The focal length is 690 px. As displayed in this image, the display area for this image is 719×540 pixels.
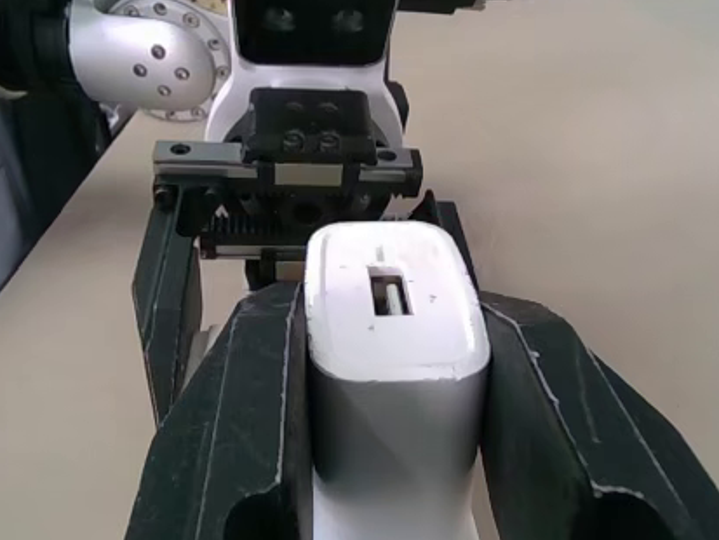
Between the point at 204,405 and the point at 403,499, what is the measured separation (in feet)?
0.112

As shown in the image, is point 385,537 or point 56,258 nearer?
point 385,537

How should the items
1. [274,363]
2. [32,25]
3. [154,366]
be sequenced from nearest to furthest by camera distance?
[274,363] → [154,366] → [32,25]

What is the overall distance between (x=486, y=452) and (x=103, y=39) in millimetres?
245

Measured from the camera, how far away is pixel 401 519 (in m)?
0.091

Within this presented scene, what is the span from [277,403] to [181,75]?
0.242 m

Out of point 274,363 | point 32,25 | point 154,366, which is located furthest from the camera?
point 32,25

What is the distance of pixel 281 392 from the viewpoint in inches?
2.66

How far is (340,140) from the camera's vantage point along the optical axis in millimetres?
180

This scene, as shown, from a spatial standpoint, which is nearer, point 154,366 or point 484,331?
point 484,331

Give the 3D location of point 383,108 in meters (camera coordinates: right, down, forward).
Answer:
(0.007, -0.048, 0.202)

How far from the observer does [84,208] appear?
34.8 centimetres

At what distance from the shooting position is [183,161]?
0.586ft

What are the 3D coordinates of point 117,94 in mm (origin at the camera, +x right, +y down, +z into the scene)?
(-103, -75, 285)

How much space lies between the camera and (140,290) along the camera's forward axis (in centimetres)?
16.9

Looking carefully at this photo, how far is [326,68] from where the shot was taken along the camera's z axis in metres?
0.195

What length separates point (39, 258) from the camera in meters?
0.307

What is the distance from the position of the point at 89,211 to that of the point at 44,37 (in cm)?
10.2

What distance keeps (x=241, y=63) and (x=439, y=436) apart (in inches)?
5.59

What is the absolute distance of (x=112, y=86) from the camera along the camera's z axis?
0.281 meters

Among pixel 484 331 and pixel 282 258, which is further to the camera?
pixel 282 258

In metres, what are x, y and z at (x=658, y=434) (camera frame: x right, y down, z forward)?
(0.028, 0.016, 0.067)

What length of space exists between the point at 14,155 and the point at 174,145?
0.788m
